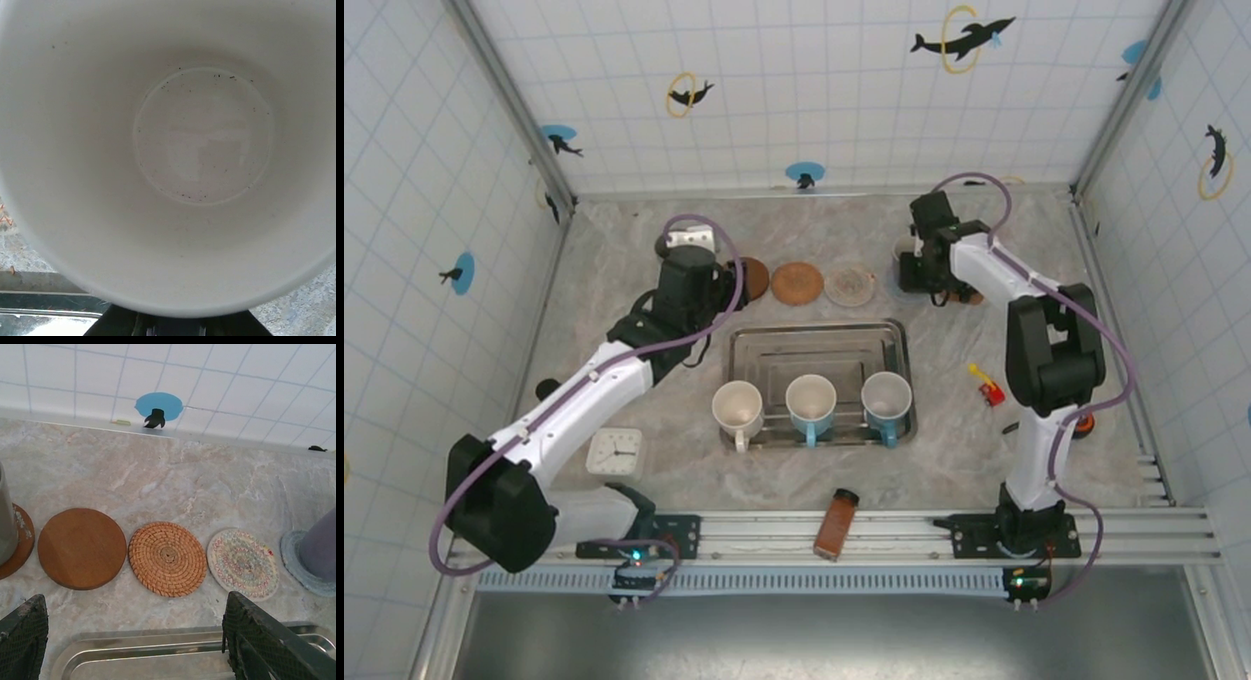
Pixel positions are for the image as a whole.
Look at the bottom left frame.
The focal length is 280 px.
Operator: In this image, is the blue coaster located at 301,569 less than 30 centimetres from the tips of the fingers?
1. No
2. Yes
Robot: 1
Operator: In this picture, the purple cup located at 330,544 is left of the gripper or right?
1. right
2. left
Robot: 1
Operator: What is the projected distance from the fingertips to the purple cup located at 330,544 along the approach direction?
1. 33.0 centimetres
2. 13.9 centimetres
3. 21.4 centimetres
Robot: 3
